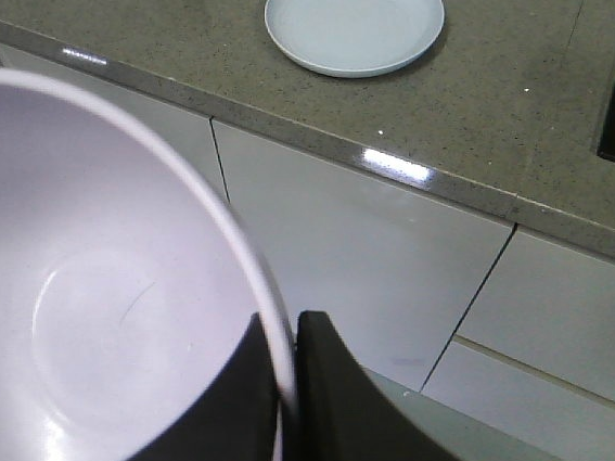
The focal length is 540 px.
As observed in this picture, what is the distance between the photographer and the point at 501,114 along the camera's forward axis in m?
0.607

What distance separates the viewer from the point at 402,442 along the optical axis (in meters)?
0.070

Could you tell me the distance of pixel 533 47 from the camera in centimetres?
66.5

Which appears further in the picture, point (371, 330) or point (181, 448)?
point (371, 330)

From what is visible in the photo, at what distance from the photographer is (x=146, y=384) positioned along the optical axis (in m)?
0.159

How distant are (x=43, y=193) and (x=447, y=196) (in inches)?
19.77

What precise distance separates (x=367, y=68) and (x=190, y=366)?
525mm

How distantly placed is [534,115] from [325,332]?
1.899 ft

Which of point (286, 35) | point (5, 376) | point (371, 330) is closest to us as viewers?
point (5, 376)

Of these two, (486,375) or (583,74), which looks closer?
(583,74)

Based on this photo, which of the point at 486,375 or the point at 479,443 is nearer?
the point at 486,375

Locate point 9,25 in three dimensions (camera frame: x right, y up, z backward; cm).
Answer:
(-40.8, 28.1, -71.4)

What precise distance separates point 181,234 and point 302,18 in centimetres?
61.1

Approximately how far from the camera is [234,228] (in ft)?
0.365

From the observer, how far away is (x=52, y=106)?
0.124 m

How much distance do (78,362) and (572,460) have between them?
1148 millimetres

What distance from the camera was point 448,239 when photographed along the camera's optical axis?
0.668m

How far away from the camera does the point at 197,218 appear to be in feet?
0.461

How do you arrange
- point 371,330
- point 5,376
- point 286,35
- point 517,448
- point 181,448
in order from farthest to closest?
1. point 517,448
2. point 371,330
3. point 286,35
4. point 5,376
5. point 181,448

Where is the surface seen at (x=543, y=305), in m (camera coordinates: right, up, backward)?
(0.298, -0.095, -0.692)

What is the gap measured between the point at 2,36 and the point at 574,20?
2.543 feet

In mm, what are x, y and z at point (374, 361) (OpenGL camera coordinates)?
(141, -277, -1141)

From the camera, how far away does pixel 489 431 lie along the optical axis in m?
1.251
